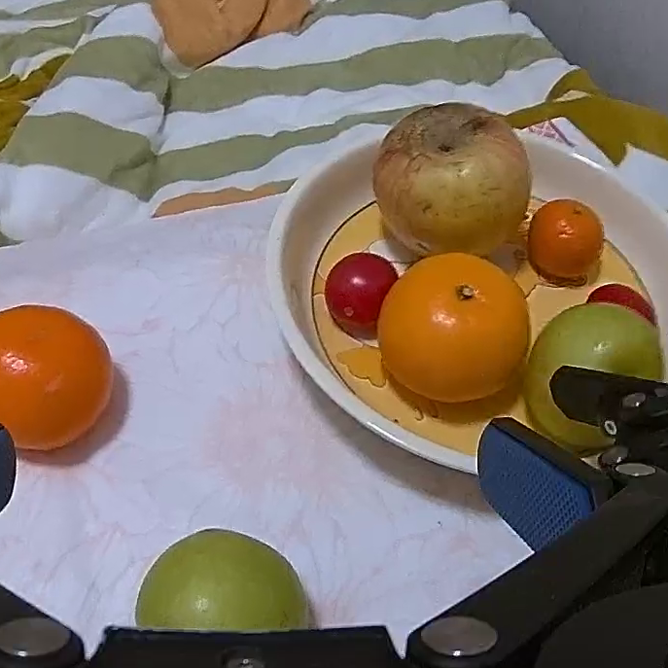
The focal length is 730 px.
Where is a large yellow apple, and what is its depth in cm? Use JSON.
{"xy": [451, 180], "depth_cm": 28.9}
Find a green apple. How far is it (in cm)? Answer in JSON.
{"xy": [606, 338], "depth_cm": 23.5}
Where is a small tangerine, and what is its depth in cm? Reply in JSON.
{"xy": [565, 240], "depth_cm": 30.7}
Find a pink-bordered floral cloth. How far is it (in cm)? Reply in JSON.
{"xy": [208, 365], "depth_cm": 30.0}
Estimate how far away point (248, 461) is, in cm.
26.8
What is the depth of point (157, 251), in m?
0.352
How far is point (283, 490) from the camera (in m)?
0.260
